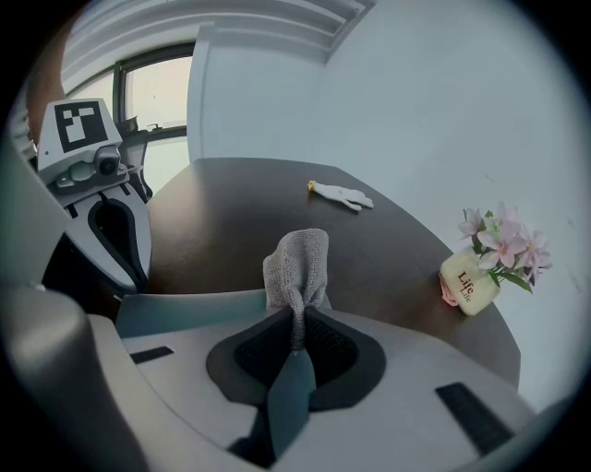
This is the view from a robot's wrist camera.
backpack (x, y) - Not visible
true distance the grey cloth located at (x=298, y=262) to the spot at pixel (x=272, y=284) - 34 mm
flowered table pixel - Not in the image
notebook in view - No
